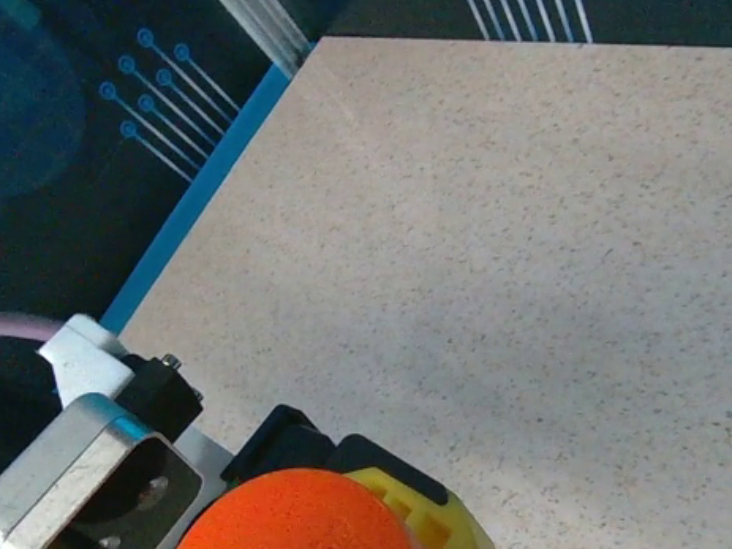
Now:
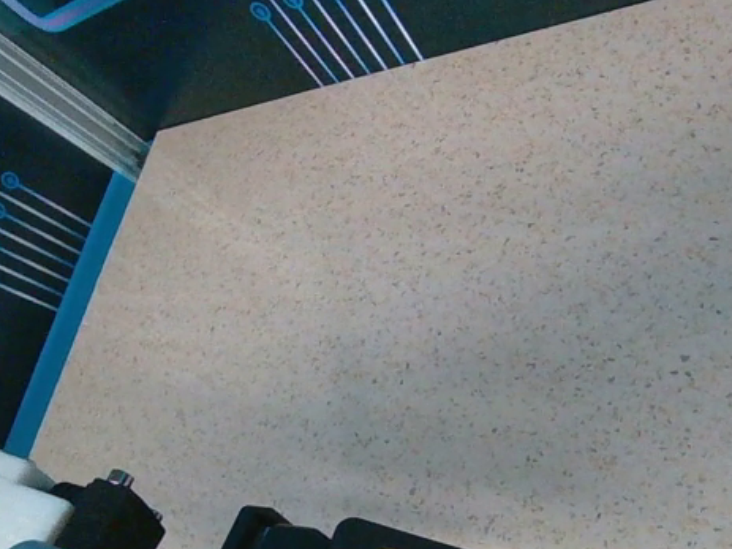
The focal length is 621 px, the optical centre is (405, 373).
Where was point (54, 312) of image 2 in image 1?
[188, 183]
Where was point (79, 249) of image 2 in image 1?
[224, 130]
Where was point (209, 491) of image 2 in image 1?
[281, 388]
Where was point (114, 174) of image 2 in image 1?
[272, 66]
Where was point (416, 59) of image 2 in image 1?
[585, 40]
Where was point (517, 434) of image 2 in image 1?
[558, 430]
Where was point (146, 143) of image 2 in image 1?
[309, 43]
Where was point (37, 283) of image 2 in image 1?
[180, 153]
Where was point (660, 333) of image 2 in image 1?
[717, 384]
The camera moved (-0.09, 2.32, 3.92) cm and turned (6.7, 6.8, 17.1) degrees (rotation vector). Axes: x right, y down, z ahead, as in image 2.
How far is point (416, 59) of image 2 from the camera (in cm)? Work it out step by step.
Same point in image 1: (585, 40)
Lens distortion: small
With the camera's turn undone = (585, 40) rotated by (-6.7, -6.8, -17.1) degrees = (414, 108)
Parallax in y = 108 - 59 = 49 px
Pixels from centre = 108 - 373 = -265 px
Depth = (focal length * move down - pixels from centre * move ahead) / parallax = (621 * 2.32 - (-265) * 3.92) / 49 = (1440.72 - (-1038.8)) / 49 = 2479.52 / 49 = 50.6 cm
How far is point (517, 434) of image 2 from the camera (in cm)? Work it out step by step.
Same point in image 1: (558, 430)
Lens distortion: small
With the camera's turn undone = (558, 430) rotated by (-6.7, -6.8, -17.1) degrees = (505, 465)
Parallax in y = 465 - 434 = 31 px
Pixels from centre = 465 - 373 = 92 px
Depth = (focal length * move down - pixels from centre * move ahead) / parallax = (621 * 2.32 - 92 * 3.92) / 31 = (1440.72 - 360.64) / 31 = 1080.08 / 31 = 34.8 cm
